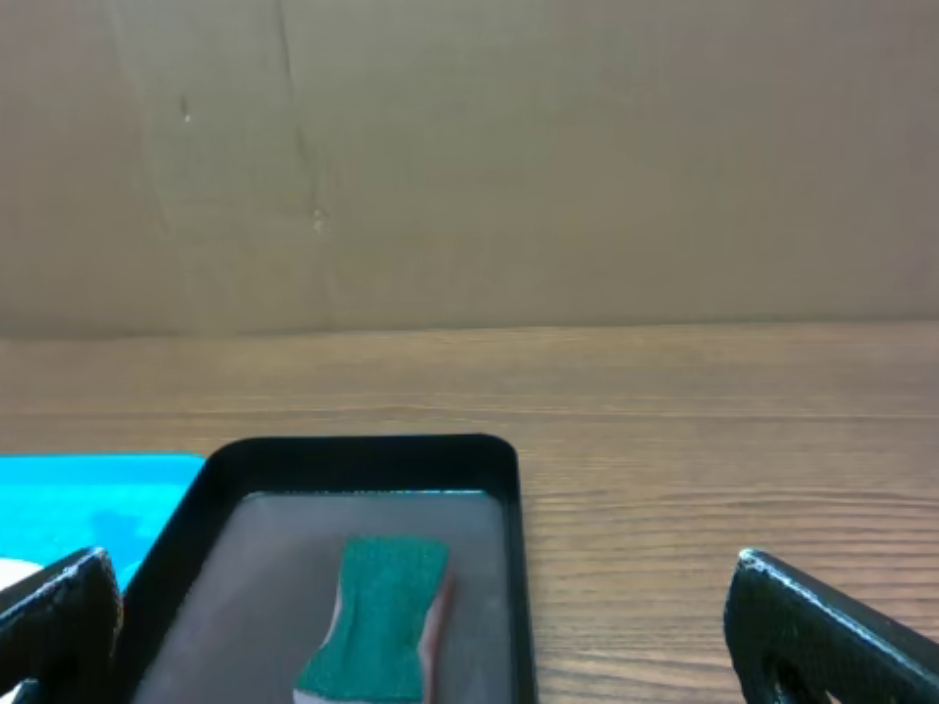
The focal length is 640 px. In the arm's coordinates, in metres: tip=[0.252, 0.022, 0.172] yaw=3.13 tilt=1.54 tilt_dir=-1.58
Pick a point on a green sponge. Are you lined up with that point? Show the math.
Green sponge: pixel (370, 665)
Where the gripper would land if lowered straight down: below the image
Gap right in the image ≈ -0.032 m
Gap up in the image ≈ 0.108 m
Image right, in the arm's axes = (cos(yaw), sin(yaw)) = (cos(3.13), sin(3.13)) = (-1.000, 0.012)
Image up, in the arm's axes = (-sin(yaw), cos(yaw)) = (-0.012, -1.000)
Move = gap right * image right + gap up * image up = -0.032 * (-1.000, 0.012) + 0.108 * (-0.012, -1.000) = (0.031, -0.108) m
Goal = tip + move = (0.252, 0.022) + (0.031, -0.108) = (0.283, -0.086) m
Length of the move = sqrt(0.031^2 + (-0.108)^2) = 0.112 m
Lined up (within 0.02 m)? 0.112 >= 0.02, so no
